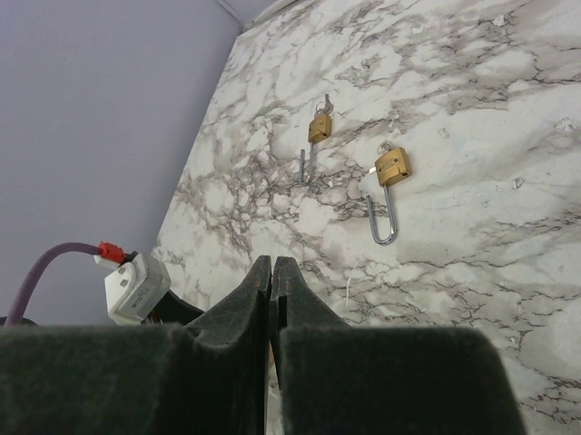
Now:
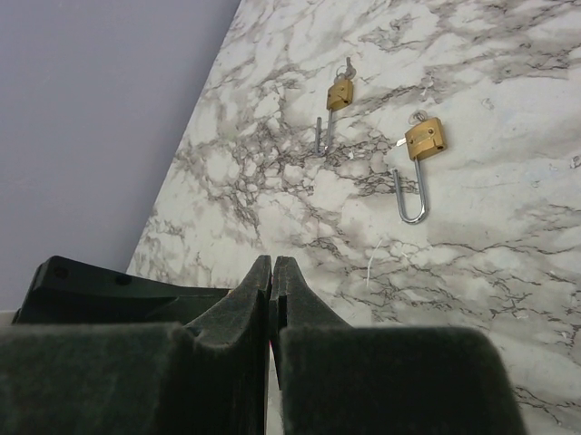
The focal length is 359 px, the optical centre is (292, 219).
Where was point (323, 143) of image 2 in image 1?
[306, 173]
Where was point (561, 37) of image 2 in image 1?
[500, 74]
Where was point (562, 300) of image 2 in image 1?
[510, 308]
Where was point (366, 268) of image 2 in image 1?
[345, 288]
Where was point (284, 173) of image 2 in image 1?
[273, 202]
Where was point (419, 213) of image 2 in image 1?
[389, 234]
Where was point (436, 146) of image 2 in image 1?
[400, 173]
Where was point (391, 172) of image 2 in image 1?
[365, 198]
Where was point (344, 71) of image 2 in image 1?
[323, 106]
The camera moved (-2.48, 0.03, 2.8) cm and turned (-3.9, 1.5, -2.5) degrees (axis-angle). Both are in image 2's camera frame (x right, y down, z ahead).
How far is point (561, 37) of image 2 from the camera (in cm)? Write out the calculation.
Same point in image 1: (500, 74)
Lens distortion: small
Corrected for the turn = (500, 74) rotated by (3.9, -1.5, 2.5) degrees = (500, 56)
Disparity in x = 500 − 561 = -61 px
Pixels from centre = 500 − 292 = 208 px
Depth = (focal length × move right − pixels from centre × move ahead) ÷ disparity = (359 × (-2.48) − 208 × 2.8) ÷ (-61) = (-890.32 − 582.4) ÷ (-61) = -1472.72 ÷ (-61) = 24.1 cm
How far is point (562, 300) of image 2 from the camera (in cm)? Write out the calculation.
Same point in image 1: (510, 308)
Lens distortion: small
Corrected for the turn = (510, 308) rotated by (3.9, -1.5, 2.5) degrees = (491, 290)
Disparity in x = 491 − 562 = -71 px
Pixels from centre = 491 − 292 = 199 px
Depth = (focal length × move right − pixels from centre × move ahead) ÷ disparity = (359 × (-2.48) − 199 × 2.8) ÷ (-71) = (-890.32 − 557.2) ÷ (-71) = -1447.52 ÷ (-71) = 20.4 cm
